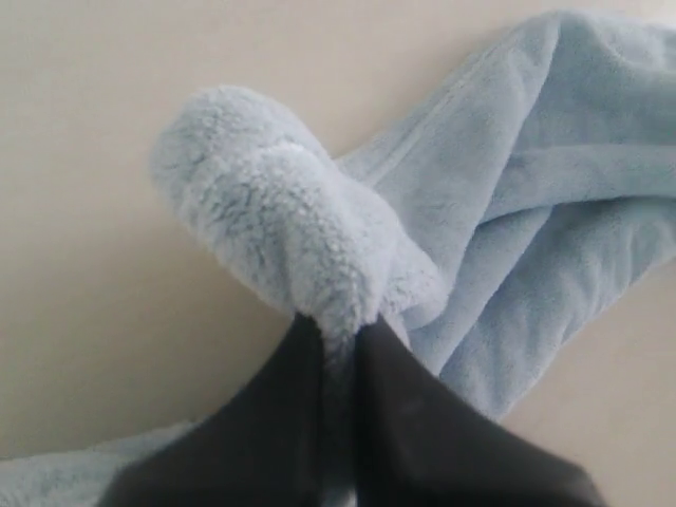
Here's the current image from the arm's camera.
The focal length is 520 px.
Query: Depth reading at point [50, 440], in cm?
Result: About 21.3 centimeters.
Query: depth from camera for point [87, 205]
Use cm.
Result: About 23.4 centimeters.
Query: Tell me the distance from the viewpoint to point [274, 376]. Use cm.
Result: About 8.4 centimeters.
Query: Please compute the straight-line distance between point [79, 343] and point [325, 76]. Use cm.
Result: About 18.2 centimeters.
